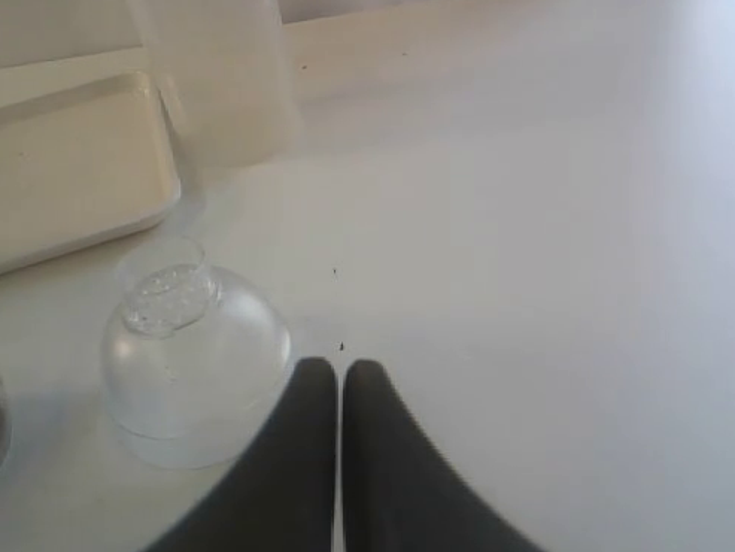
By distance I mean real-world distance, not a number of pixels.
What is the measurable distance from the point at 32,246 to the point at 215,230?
0.366 feet

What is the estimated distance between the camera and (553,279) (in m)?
0.379

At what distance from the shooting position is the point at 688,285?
1.195 feet

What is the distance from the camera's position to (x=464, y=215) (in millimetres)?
429

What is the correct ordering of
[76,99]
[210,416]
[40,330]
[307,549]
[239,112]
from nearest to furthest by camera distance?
[307,549], [210,416], [40,330], [239,112], [76,99]

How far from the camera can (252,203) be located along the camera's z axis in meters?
0.468

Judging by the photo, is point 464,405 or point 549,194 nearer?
point 464,405

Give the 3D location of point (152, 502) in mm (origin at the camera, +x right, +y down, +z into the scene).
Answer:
(-89, 94, 308)

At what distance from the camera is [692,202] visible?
412 millimetres

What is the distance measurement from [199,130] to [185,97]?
25 millimetres

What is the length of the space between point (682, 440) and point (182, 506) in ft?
0.659

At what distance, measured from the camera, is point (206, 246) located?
1.439 ft

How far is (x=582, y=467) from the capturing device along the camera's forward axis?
29.6 centimetres

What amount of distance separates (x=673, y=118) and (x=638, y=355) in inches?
8.35

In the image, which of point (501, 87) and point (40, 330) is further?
point (501, 87)

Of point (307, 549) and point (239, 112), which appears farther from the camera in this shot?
point (239, 112)

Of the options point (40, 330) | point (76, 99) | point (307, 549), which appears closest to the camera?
point (307, 549)

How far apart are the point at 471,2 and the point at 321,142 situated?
0.851ft

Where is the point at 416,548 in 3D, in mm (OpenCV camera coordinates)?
(4, 25, 70)

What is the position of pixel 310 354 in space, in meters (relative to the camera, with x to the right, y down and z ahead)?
(-0.028, 0.038, 0.360)

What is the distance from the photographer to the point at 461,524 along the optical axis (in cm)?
7.5

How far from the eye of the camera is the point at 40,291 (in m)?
0.427

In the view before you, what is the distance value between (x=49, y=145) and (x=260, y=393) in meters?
0.355
